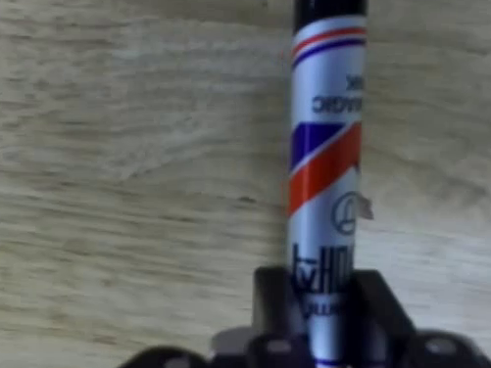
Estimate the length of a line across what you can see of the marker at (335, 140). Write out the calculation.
Actual size ≈ 1.5 cm
Endpoints: (291, 140), (361, 141)
Size in the image = √((361 - 291)² + (141 - 140)²) = 70 px
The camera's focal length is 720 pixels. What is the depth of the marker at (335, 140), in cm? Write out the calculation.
Depth = focal length × actual size / size in the image = 720 × 1.5 / 70 = 15.4 cm
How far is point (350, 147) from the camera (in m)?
0.16
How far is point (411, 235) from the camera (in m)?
0.21
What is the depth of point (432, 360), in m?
0.12
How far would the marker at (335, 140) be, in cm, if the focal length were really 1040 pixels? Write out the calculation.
Depth = focal length × actual size / size in the image = 1040 × 1.5 / 70 = 22.3 cm
